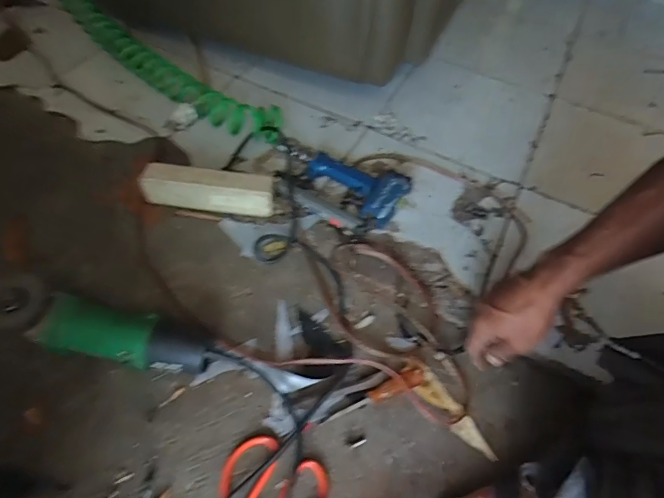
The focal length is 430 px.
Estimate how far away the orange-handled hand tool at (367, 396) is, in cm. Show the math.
Opposite edges: (314, 419), (423, 375)
Physical span parallel to the image plane ≈ 14.6 cm
Span in the image = √((423 − 314)² + (419 − 375)²) = 118 px
Depth = focal length × physical span / span in the image = 430 × 14.6 / 118 = 53.2 cm
